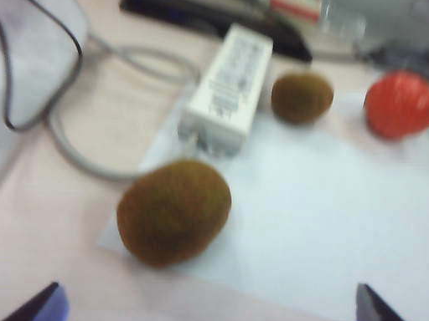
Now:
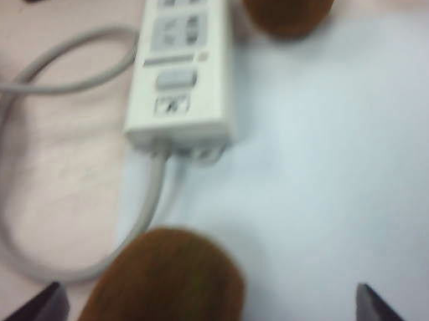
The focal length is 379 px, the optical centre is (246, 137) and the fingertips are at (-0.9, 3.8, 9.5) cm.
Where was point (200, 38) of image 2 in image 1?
[245, 91]
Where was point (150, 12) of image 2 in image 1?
[219, 61]
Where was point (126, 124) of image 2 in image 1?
[189, 106]
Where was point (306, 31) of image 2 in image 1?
[299, 123]
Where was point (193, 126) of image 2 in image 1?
[227, 130]
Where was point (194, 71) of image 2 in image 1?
[237, 104]
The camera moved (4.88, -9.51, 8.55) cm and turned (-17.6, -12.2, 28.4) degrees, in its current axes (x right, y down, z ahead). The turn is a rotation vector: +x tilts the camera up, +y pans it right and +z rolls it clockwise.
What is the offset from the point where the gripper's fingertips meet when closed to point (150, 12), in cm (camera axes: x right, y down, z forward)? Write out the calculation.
In image 1: (219, 61)
Lens distortion: small
With the camera's turn undone = (219, 61) rotated by (17.6, 12.2, -28.4) degrees = (231, -62)
Parallax in x = 231 − 150 = 81 px
Pixels from centre = 231 − 246 = -15 px
Depth = (focal length × move right − pixels from centre × move ahead) / parallax = (379 × 4.88 − (-15) × 8.55) / 81 = (1849.52 − (-128.25)) / 81 = 1977.77 / 81 = 24.4 cm
Right of the camera = (x − centre x) × depth / focal length = (150 − 246) × 24.4 / 379 = -6.2 cm
Down from the camera = (y − centre y) × depth / focal length = (12 − 137) × 24.4 / 379 = -8.0 cm
Offset = (right, down, depth) − fingertips = (-6.2, -8.0, 24.4) − (-0.9, 3.8, 9.5) = (-5.3, -11.8, 14.9) cm
Would the fingertips close on that exact spot? no
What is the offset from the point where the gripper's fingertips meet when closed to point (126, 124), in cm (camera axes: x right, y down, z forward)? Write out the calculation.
In image 1: (189, 106)
Lens distortion: small
With the camera's turn undone = (189, 106) rotated by (17.6, 12.2, -28.4) degrees = (229, 1)
Parallax in y = 1 − 124 = -123 px
Pixels from centre = 1 − 137 = -136 px
Depth = (focal length × move down − pixels from centre × move ahead) / parallax = (379 × (-9.51) − (-136) × 8.55) / (-123) = (-3604.29 − (-1162.8)) / (-123) = -2441.49 / (-123) = 19.8 cm
Right of the camera = (x − centre x) × depth / focal length = (126 − 246) × 19.8 / 379 = -6.3 cm
Down from the camera = (y − centre y) × depth / focal length = (124 − 137) × 19.8 / 379 = -0.7 cm
Offset = (right, down, depth) − fingertips = (-6.3, -0.7, 19.8) − (-0.9, 3.8, 9.5) = (-5.4, -4.5, 10.3) cm
Would the fingertips close on that exact spot? no
